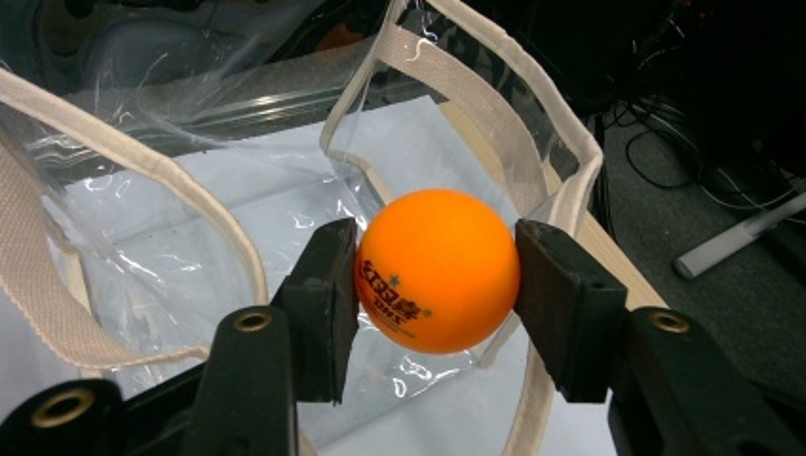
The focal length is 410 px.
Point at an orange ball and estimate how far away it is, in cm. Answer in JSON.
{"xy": [438, 265], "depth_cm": 7.3}
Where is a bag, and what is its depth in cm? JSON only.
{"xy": [451, 118], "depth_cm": 46.1}
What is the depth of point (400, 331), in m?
0.077
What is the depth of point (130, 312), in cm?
28.5
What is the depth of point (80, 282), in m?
0.286
